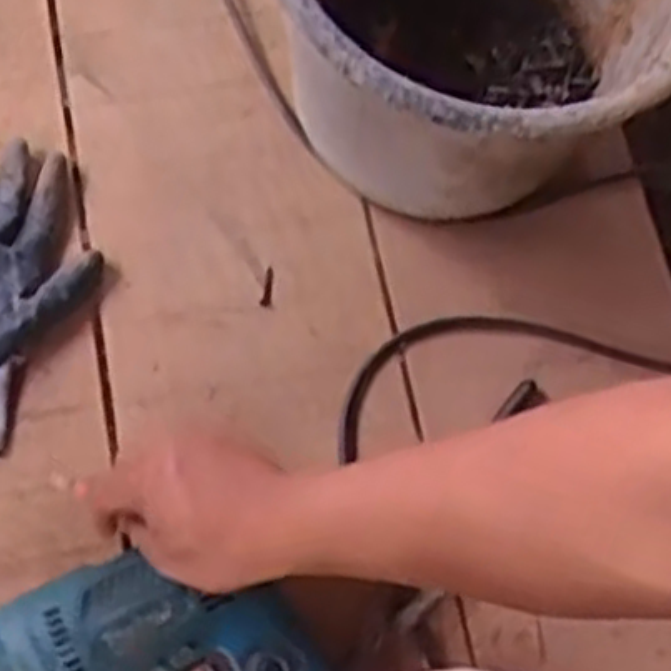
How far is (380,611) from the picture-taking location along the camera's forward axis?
0.650 m

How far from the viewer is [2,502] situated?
27.34 inches

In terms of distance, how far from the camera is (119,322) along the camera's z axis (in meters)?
0.748

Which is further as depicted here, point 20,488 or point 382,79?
point 20,488

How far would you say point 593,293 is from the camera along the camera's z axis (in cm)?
77.7

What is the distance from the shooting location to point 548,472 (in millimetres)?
448

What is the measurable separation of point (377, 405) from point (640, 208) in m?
0.229

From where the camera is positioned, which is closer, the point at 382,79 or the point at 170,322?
the point at 382,79

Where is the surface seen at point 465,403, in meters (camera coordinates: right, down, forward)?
(0.084, 0.045, 0.748)

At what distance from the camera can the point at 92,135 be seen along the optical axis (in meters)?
0.796

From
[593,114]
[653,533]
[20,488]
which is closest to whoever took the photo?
[653,533]

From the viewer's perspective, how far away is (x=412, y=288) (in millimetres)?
769

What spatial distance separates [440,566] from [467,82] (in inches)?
16.65

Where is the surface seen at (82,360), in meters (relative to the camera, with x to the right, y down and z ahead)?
(-0.166, 0.016, 0.735)

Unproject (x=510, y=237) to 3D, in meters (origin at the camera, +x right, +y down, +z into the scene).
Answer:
(0.116, -0.065, 0.770)

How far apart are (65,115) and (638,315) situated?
0.421 metres

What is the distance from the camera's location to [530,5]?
0.830 m

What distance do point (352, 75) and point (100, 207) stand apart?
0.242 m

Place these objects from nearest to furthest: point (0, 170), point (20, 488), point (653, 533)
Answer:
point (653, 533) → point (20, 488) → point (0, 170)

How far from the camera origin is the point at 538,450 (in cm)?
45.4

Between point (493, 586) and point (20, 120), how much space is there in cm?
49.1

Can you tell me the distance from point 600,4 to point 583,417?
0.430 meters

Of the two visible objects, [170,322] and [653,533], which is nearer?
[653,533]
